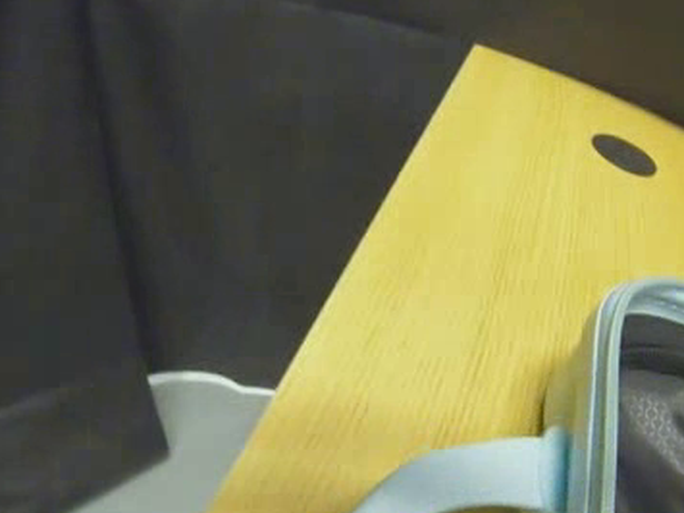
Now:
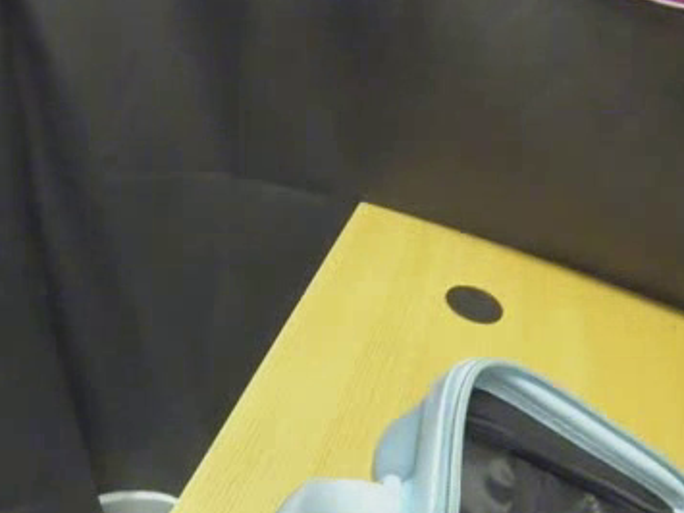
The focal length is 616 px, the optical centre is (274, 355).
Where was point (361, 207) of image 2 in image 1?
[475, 51]
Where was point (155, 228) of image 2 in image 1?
[232, 68]
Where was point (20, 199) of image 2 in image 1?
[74, 30]
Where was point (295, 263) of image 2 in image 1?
[394, 115]
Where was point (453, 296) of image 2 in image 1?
[601, 144]
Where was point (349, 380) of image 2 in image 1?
[497, 227]
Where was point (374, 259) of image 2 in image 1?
[501, 105]
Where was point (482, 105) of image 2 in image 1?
out of view
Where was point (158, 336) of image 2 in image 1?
[227, 196]
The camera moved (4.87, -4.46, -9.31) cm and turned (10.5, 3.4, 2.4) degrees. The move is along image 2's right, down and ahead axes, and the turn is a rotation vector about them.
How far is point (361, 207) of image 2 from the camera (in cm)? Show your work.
Same point in image 1: (475, 51)
Lens distortion: too large to triangulate
Depth ≈ 62.3 cm
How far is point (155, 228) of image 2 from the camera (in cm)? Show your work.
Same point in image 1: (232, 68)
Lens distortion: too large to triangulate
Depth ≈ 65.8 cm
